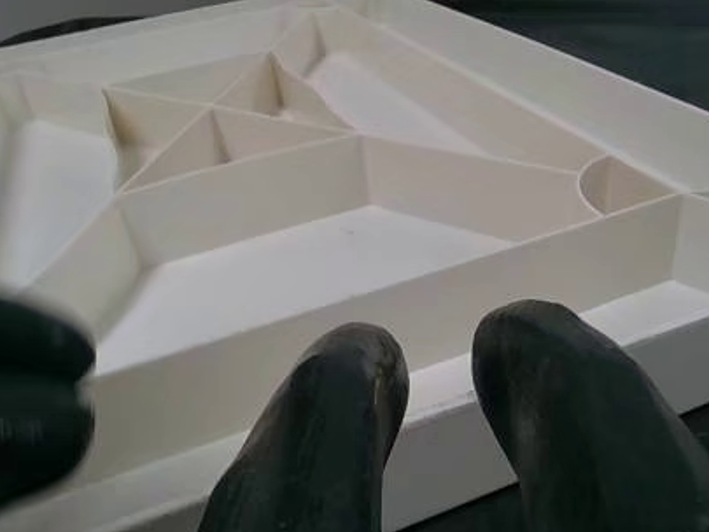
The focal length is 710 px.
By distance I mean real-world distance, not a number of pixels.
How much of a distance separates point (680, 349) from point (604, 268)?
49mm

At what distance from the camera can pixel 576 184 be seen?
0.749ft

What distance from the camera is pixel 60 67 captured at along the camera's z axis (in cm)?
46.7

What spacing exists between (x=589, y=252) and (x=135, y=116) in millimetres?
258

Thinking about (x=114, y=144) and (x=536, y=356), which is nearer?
(x=536, y=356)

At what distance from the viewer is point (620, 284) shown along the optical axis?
204 millimetres

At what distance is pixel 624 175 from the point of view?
0.24 meters

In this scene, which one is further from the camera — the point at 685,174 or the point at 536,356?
the point at 685,174

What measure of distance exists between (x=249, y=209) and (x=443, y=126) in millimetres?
136

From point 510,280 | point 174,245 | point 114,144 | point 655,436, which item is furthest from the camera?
point 114,144

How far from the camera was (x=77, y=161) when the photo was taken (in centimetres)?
37.4

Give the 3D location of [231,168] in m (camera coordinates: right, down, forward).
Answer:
(-0.045, -0.036, 0.265)

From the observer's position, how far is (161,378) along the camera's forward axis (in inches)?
6.52

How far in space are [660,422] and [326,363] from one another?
3.5cm

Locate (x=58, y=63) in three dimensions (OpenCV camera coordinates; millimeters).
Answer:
(-191, -131, 466)

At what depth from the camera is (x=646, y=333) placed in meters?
0.15

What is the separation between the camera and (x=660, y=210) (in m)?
0.20

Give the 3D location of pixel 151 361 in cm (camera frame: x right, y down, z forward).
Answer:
(-4.6, 2.2, 16.3)

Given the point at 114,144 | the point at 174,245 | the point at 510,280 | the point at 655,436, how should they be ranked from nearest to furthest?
the point at 655,436 → the point at 510,280 → the point at 174,245 → the point at 114,144

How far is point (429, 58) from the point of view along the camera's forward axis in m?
0.41

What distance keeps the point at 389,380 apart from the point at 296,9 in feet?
1.64

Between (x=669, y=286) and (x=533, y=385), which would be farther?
(x=669, y=286)

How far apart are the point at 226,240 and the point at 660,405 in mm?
221
